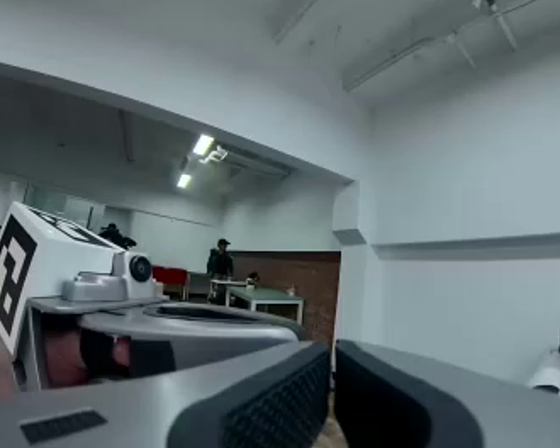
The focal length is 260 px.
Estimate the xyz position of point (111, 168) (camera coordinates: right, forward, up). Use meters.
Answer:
(-4.292, 6.023, 1.335)

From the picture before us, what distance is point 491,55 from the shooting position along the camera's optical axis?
5.019 ft

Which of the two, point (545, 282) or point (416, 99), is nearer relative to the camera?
point (545, 282)

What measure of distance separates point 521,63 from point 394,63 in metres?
1.151

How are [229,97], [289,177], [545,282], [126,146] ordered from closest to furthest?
[545,282], [229,97], [289,177], [126,146]

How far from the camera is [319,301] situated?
332.8 centimetres

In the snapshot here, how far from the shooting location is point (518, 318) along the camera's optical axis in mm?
1267

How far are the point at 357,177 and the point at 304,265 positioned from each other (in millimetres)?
1680

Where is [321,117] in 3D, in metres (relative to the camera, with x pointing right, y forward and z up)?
(0.403, 2.477, 1.090)

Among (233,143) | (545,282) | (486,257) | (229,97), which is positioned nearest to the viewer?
(545,282)

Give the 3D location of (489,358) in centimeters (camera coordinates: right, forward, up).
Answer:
(149.9, 138.1, -103.6)

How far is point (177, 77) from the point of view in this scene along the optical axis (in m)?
1.835

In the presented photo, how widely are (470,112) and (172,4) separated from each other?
2770mm

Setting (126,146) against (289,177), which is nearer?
(289,177)

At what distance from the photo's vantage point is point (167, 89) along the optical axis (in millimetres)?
1800

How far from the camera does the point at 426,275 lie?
79.63 inches

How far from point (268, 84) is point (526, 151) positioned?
2.235 meters

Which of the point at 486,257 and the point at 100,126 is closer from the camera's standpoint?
the point at 486,257

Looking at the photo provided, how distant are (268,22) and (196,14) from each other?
0.734 meters

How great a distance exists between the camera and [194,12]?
1877 mm

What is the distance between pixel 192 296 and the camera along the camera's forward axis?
6472 millimetres

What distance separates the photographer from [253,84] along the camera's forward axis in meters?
2.145

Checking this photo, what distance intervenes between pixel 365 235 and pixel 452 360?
1411 mm
